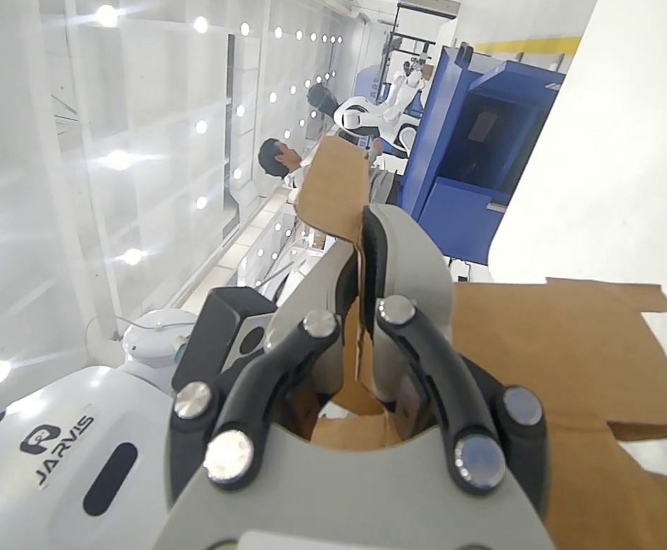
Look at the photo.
The camera sees point (x=499, y=3) at a depth of 2.80 meters.
Measured in 3D, the distance from point (x=283, y=19) to point (x=143, y=170) is 4.30 meters.
In this image, the depth of point (x=10, y=158) is roughly 2.99 meters.
The distance between the camera and point (x=283, y=19) comes out to 6.08 meters.
